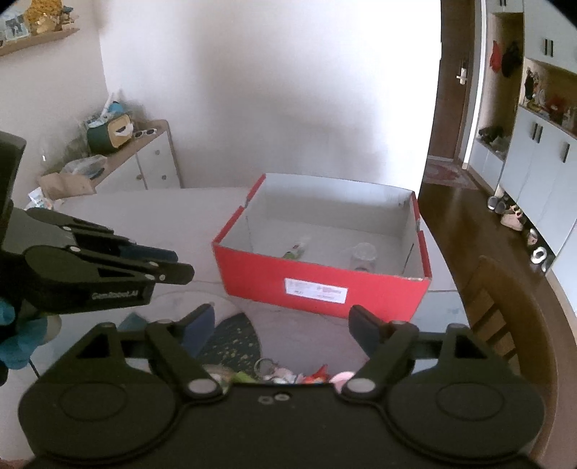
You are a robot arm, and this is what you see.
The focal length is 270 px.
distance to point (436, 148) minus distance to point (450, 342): 2275 millimetres
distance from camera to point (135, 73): 936 millimetres
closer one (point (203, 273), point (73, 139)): point (203, 273)
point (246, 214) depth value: 406 millimetres
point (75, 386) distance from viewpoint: 48 millimetres
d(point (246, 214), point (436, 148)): 2736 millimetres
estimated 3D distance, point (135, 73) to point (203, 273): 1144 millimetres
